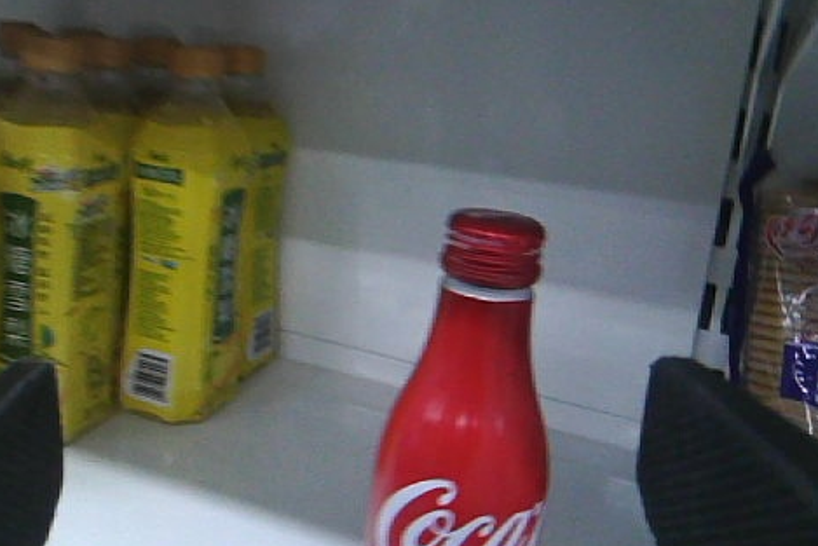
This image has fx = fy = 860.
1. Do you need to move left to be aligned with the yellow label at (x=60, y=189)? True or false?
true
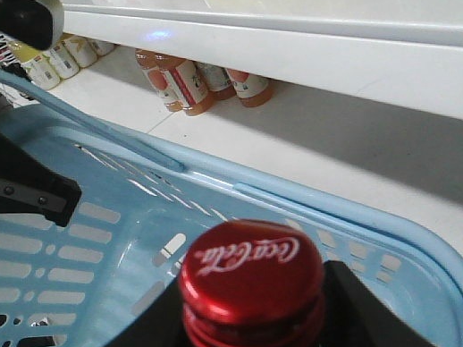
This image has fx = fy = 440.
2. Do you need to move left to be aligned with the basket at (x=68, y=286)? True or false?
true
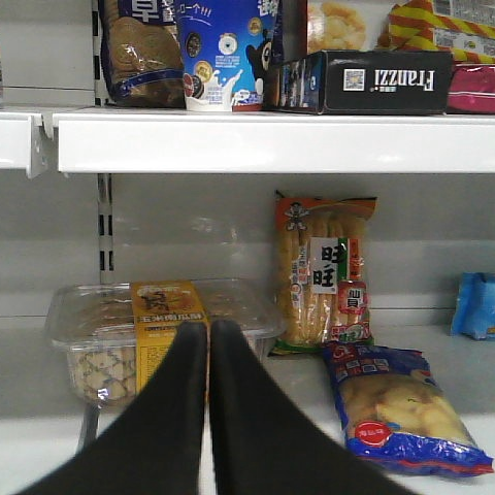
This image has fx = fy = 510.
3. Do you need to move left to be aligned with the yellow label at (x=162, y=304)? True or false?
true
